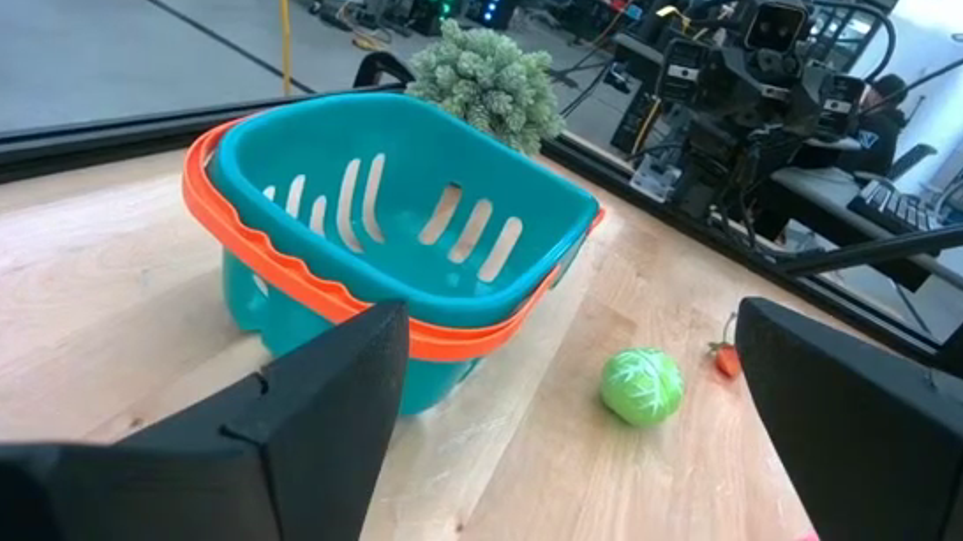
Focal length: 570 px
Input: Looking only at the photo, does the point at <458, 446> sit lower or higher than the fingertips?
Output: lower
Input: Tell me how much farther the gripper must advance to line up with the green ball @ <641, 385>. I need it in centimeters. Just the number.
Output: 19.2
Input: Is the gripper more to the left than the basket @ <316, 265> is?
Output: no
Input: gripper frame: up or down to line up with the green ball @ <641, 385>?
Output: down
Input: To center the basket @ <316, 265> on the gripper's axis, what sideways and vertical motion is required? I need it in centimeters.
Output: left by 9.2; down by 3.4
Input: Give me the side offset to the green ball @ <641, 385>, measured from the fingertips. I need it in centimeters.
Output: right by 5.7
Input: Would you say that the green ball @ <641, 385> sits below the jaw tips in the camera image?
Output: yes
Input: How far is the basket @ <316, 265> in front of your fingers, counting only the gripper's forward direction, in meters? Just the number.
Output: 0.107
